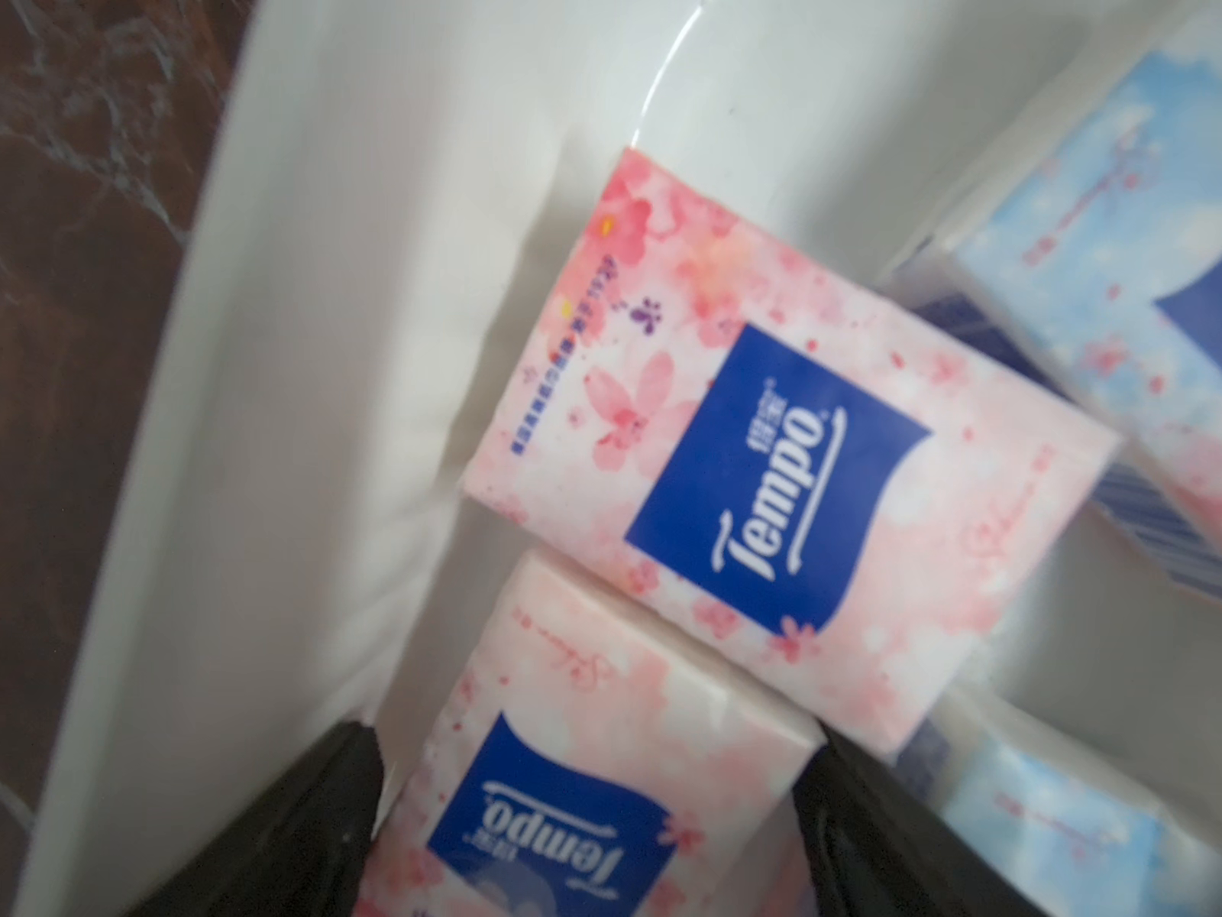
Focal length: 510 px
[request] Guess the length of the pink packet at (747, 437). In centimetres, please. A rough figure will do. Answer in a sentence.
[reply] The longest side of the pink packet at (747, 437) is approximately 7 centimeters.
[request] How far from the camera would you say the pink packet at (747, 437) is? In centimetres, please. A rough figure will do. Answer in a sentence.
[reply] Measured from the camera, the pink packet at (747, 437) is 7 centimeters away.
